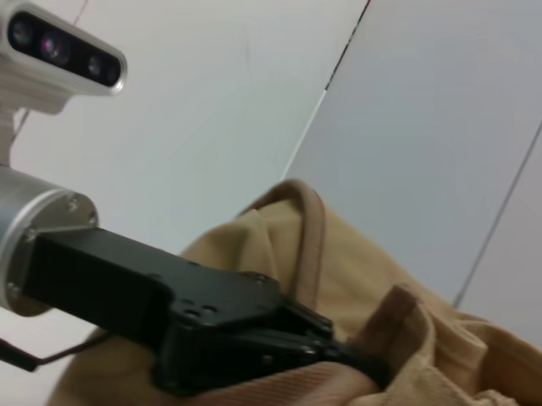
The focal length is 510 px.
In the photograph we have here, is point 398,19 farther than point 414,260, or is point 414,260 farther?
point 398,19

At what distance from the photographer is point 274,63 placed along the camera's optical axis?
85.2 centimetres

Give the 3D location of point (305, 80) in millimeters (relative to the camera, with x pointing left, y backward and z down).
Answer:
(-49, -890, -214)

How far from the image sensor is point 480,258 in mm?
603

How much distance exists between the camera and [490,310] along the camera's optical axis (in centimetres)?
58.1

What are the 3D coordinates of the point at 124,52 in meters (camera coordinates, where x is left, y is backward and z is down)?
(0.215, -0.728, -0.214)

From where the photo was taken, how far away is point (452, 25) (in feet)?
2.482

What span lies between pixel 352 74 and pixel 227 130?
0.240 m

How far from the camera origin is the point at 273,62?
85.1 cm

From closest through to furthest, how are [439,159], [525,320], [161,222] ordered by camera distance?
[525,320] → [439,159] → [161,222]

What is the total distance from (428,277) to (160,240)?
42.0 cm

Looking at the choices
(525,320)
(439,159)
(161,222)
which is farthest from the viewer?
(161,222)

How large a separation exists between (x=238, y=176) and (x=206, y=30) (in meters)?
0.236

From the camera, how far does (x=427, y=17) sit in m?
0.802

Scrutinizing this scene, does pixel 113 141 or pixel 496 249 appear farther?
pixel 113 141

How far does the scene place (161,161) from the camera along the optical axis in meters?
0.790

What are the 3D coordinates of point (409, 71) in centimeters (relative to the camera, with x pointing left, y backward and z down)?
(-20.2, -78.7, -20.3)

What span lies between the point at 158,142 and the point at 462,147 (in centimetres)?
43.5

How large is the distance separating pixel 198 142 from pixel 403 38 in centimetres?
36.7

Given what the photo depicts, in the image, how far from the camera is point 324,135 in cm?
87.4

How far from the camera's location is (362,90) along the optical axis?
2.788ft

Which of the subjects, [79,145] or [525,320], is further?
[79,145]

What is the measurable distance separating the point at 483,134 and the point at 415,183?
10.4 centimetres
